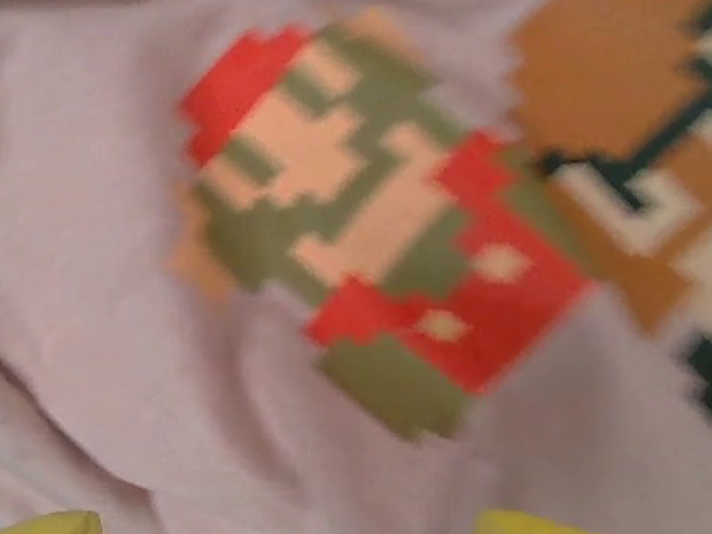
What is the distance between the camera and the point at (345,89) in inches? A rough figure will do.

Approx. 7 inches

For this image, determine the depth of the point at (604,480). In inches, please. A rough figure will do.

Approx. 7 inches

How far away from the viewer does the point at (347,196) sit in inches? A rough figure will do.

Approx. 7 inches

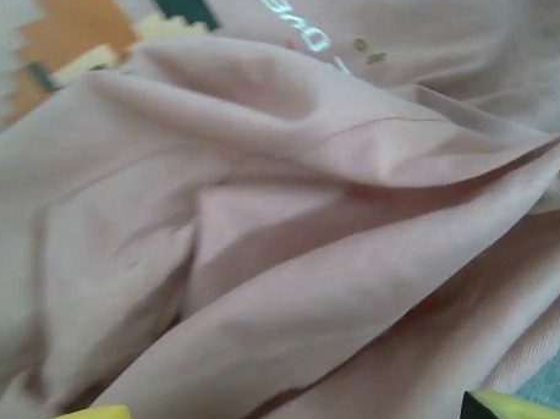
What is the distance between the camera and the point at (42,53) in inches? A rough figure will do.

Approx. 8 inches

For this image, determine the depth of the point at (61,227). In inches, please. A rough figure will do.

Approx. 7 inches

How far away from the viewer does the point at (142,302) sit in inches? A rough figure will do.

Approx. 6 inches

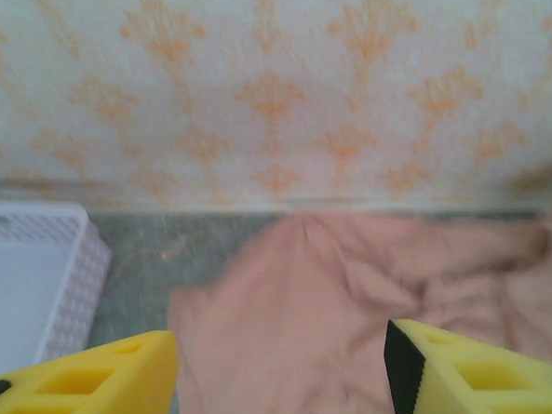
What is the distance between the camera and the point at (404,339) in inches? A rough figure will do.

Approx. 3 inches

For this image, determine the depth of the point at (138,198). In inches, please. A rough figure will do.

Approx. 17 inches

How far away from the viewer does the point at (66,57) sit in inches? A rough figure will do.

Approx. 11 inches

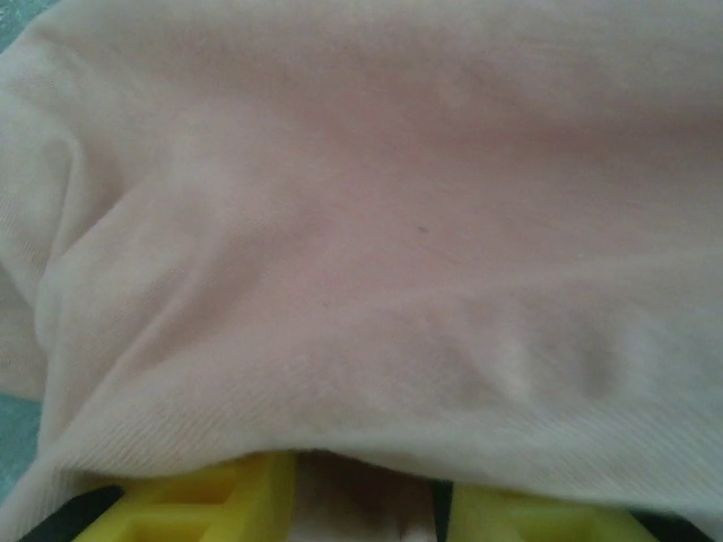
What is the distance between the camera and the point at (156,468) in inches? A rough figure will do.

Approx. 3 inches

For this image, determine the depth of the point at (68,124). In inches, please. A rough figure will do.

Approx. 6 inches

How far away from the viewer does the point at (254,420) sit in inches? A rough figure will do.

Approx. 3 inches

